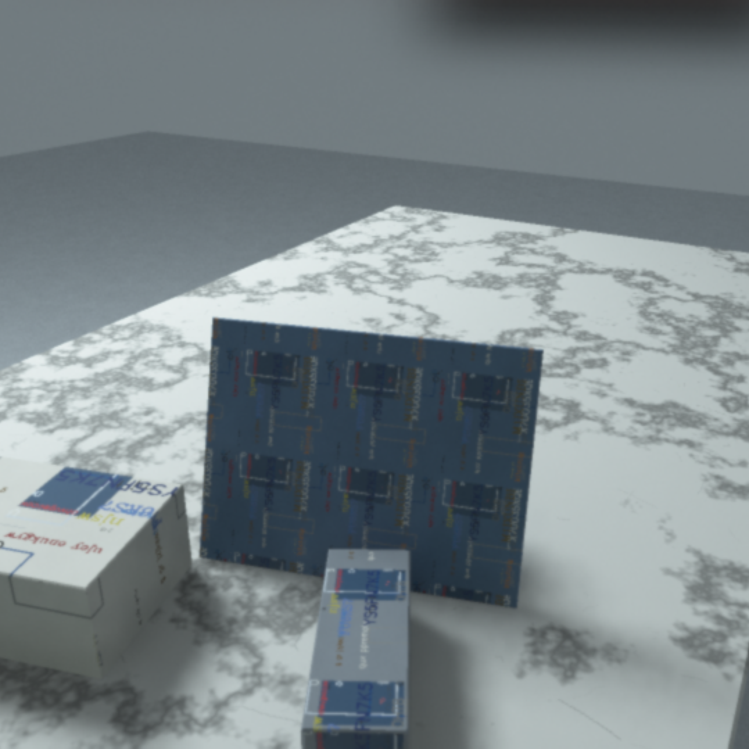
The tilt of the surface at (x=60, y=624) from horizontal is 90°.
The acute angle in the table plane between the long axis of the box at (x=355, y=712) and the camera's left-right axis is 87°.
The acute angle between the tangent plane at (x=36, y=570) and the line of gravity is 89°.
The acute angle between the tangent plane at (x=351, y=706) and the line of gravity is 90°.
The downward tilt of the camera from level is 24°.
